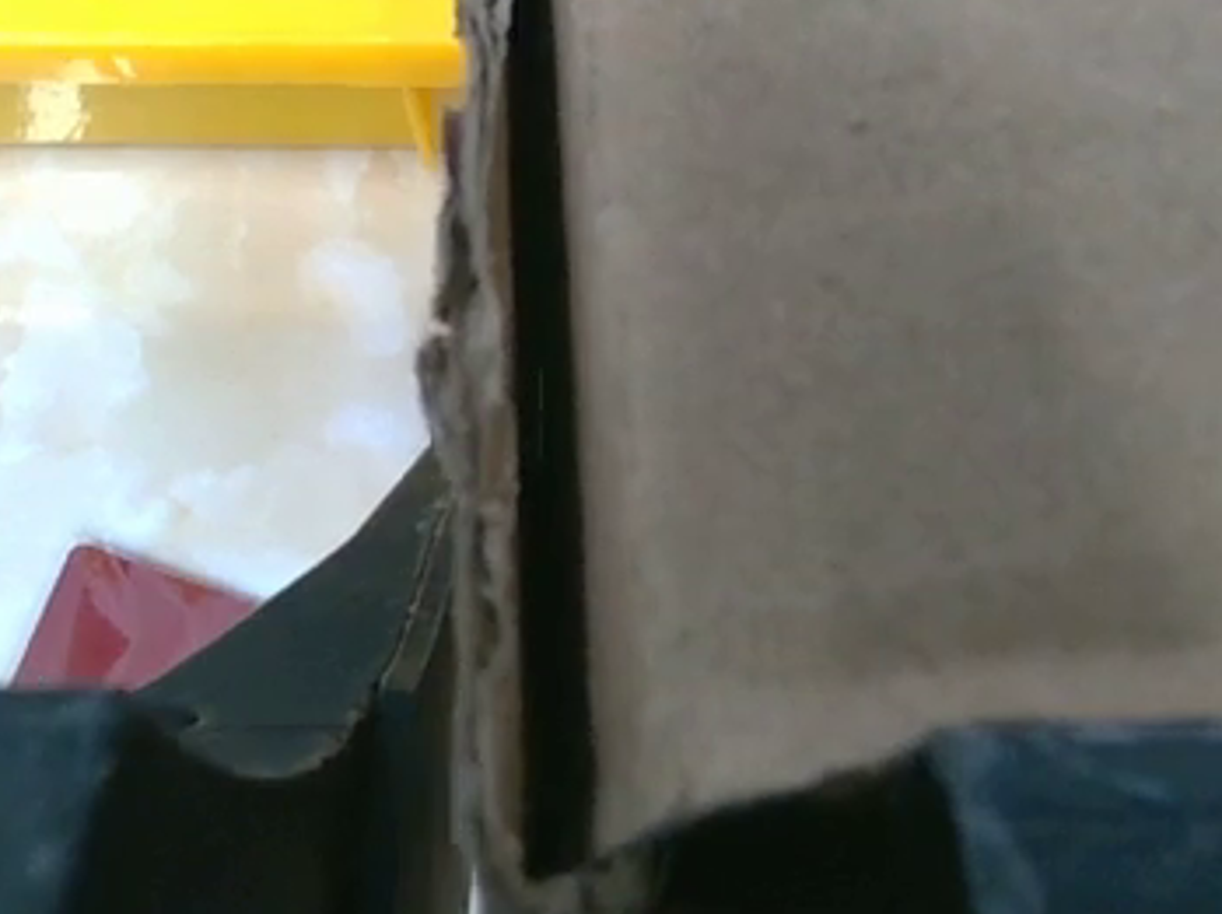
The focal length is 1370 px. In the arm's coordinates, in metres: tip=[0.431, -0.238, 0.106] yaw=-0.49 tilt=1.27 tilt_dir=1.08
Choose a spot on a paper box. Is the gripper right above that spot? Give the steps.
Paper box: at (1041, 257)
Going straight down, the gripper lands at: (541, 462)
Error right in the picture ≈ 0.025 m
Error up in the picture ≈ -0.016 m, after correcting for the viewing angle (in raw pixels, the point is above the landing spot)
Picture right, in the arm's axes = (cos(yaw), sin(yaw)) = (cos(-0.49), sin(-0.49)) = (0.882, -0.471)
Picture up, in the arm's axes = (-sin(yaw), cos(yaw)) = (0.471, 0.882)
Move = error right * picture right + error up * picture up = 0.025 * (0.882, -0.471) + (-0.016) * (0.471, 0.882) = (0.015, -0.026) m
Goal = tip + move = (0.431, -0.238) + (0.015, -0.026) = (0.446, -0.264) m
Length of the move = sqrt(0.015^2 + (-0.026)^2) = 0.030 m
Lined up (within 0.02 m)? 0.030 >= 0.02, so no
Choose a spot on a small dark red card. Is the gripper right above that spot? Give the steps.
Small dark red card: at (120, 618)
Going straight down, the gripper lands at: (541, 462)
Error right in the picture ≈ -0.072 m
Error up in the picture ≈ -0.003 m
Picture right, in the arm's axes = (cos(yaw), sin(yaw)) = (cos(-0.49), sin(-0.49)) = (0.882, -0.471)
Picture up, in the arm's axes = (-sin(yaw), cos(yaw)) = (0.471, 0.882)
Move = error right * picture right + error up * picture up = -0.072 * (0.882, -0.471) + (-0.003) * (0.471, 0.882) = (-0.065, 0.031) m
Goal = tip + move = (0.431, -0.238) + (-0.065, 0.031) = (0.366, -0.207) m
Length of the move = sqrt((-0.065)^2 + 0.031^2) = 0.072 m
Lined up (within 0.02 m)? 0.072 >= 0.02, so no
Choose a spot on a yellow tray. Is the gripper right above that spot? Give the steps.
Yellow tray: at (68, 22)
Going straight down, the gripper lands at: (541, 462)
Error right in the picture ≈ -0.070 m
Error up in the picture ≈ 0.072 m
Picture right, in the arm's axes = (cos(yaw), sin(yaw)) = (cos(-0.49), sin(-0.49)) = (0.882, -0.471)
Picture up, in the arm's axes = (-sin(yaw), cos(yaw)) = (0.471, 0.882)
Move = error right * picture right + error up * picture up = -0.070 * (0.882, -0.471) + 0.072 * (0.471, 0.882) = (-0.028, 0.096) m
Goal = tip + move = (0.431, -0.238) + (-0.028, 0.096) = (0.403, -0.142) m
Length of the move = sqrt((-0.028)^2 + 0.096^2) = 0.100 m
Lined up (within 0.02 m)? 0.100 >= 0.02, so no
